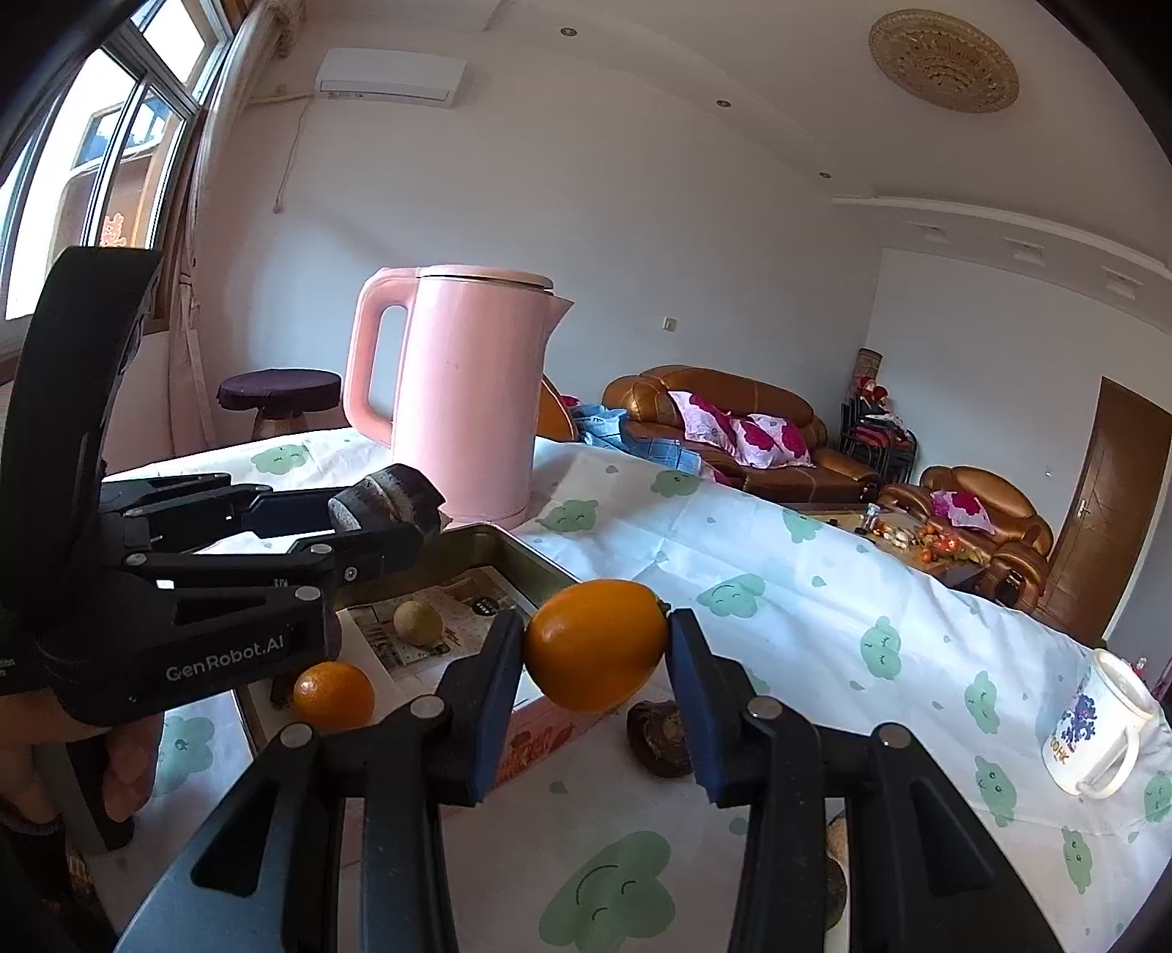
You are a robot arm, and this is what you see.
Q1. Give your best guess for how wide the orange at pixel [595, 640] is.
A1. 3.9 centimeters

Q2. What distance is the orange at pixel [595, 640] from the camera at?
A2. 10.7 centimeters

